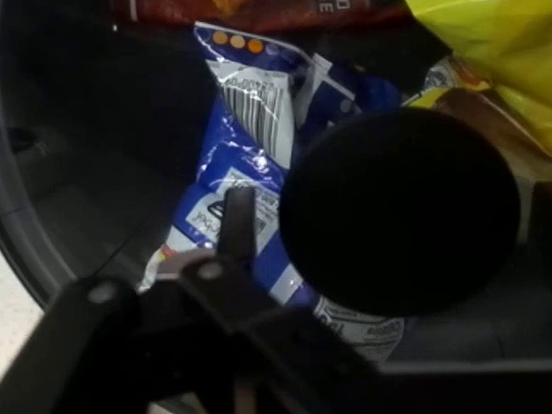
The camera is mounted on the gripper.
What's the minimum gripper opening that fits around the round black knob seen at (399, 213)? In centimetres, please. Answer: About 5.4 centimetres, judging by the image.
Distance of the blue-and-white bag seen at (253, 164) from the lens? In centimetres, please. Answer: About 24.1 centimetres.
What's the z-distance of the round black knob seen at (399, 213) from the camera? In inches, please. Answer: The camera is 5.9 inches from the round black knob seen at (399, 213).
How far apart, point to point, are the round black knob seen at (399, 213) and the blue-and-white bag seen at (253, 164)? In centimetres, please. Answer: Somewhere around 9.9 centimetres.
